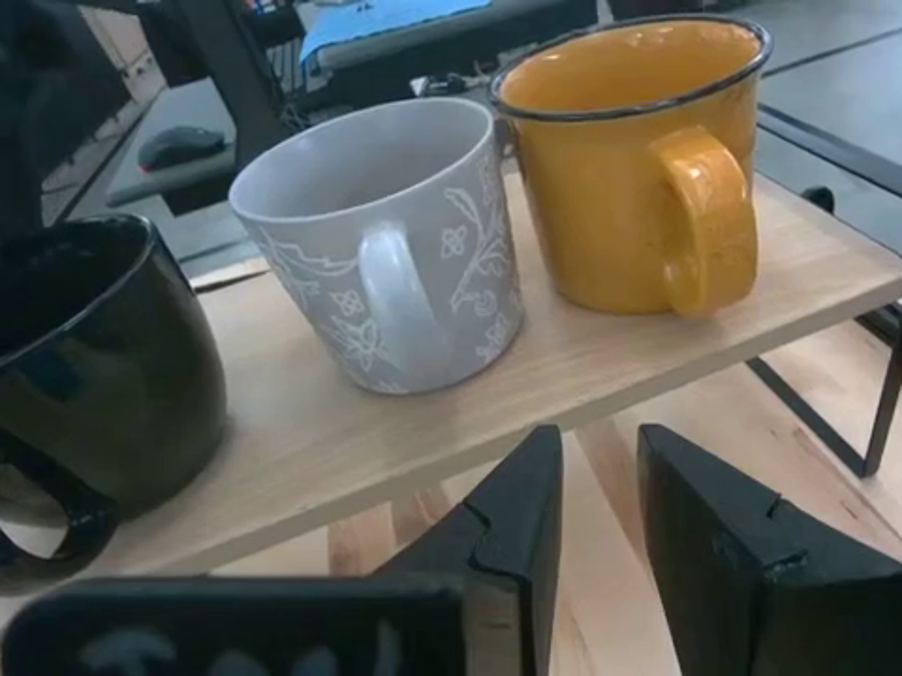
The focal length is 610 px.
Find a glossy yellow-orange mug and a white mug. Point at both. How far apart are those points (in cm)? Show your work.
Glossy yellow-orange mug: pixel (673, 194), depth ≈ 21.4 cm
White mug: pixel (421, 198), depth ≈ 19.5 cm
Offset in the image plane ≈ 8.5 cm
Depth offset = 21.4 - 19.5 = 1.9 cm
Distance = √(offset in the image plane² + depth offset²) = √(8.5² + 1.9²) = 8.7 cm
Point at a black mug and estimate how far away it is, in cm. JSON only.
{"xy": [79, 376], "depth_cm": 19.0}
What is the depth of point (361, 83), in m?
0.853
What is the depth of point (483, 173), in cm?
21.4
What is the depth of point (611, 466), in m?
0.385
